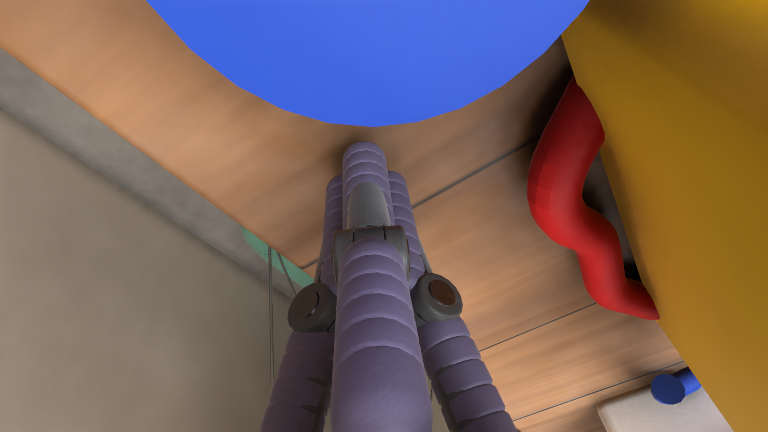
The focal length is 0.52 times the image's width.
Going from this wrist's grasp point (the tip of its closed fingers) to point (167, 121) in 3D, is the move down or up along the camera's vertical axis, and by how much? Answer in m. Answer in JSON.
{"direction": "up", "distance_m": 0.023}

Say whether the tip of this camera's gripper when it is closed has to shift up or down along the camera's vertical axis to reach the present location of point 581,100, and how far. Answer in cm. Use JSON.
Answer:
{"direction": "up", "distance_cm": 2.8}

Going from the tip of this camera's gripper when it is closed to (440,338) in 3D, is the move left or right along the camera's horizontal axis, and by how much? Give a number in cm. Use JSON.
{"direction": "right", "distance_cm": 1.9}

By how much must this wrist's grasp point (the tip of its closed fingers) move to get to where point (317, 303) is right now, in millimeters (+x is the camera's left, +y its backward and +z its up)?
(11, 31, -28)

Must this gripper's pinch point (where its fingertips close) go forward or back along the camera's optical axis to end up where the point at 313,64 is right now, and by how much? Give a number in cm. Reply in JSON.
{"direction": "back", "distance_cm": 7.1}

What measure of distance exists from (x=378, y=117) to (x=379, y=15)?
1.6 cm

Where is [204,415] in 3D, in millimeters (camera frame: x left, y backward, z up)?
(393, -902, -437)

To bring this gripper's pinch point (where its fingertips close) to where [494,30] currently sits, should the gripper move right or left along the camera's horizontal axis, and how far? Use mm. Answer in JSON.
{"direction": "right", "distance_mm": 22}

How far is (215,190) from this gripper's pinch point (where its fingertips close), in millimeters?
58

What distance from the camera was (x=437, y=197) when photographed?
0.537 ft

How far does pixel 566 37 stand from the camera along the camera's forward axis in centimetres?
11.2

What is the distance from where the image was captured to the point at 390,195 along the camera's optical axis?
0.12m

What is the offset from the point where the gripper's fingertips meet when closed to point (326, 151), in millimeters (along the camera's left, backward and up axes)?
(15, -11, 16)

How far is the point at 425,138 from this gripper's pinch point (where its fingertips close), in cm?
3.1

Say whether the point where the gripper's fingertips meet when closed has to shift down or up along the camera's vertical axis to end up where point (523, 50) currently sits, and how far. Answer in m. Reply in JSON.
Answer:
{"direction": "up", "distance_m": 0.020}

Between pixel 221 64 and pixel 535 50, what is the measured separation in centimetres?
4.8

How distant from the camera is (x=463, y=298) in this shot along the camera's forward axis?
213mm

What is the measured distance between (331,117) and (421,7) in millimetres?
22

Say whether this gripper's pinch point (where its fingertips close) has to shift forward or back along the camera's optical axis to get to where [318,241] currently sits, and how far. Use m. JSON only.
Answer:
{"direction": "forward", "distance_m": 0.040}

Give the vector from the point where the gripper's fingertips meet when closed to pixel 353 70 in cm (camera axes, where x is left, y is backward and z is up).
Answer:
(-0.1, 6.9, 1.6)
